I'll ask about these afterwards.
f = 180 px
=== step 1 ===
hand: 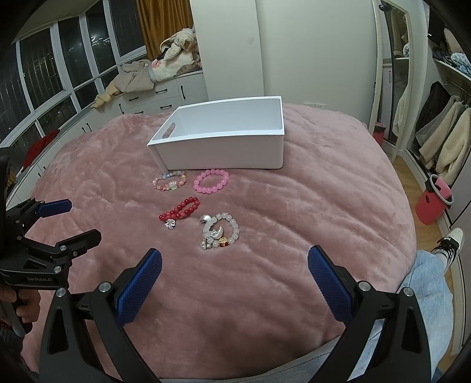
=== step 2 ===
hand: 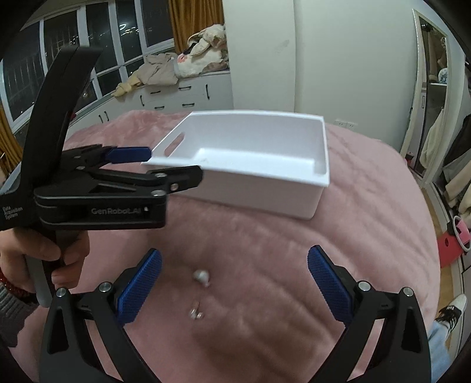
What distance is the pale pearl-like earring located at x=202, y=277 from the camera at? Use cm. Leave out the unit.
22.6
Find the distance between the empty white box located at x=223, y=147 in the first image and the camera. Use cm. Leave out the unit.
34.4
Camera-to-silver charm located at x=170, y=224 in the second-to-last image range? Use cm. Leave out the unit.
31.6
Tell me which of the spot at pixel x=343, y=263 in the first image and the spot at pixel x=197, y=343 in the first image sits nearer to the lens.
spot at pixel x=197, y=343 in the first image
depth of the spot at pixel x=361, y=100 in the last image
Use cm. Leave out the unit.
81.4
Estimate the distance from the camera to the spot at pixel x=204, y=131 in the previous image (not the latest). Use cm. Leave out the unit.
50.0
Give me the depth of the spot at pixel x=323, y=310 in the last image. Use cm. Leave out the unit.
16.8
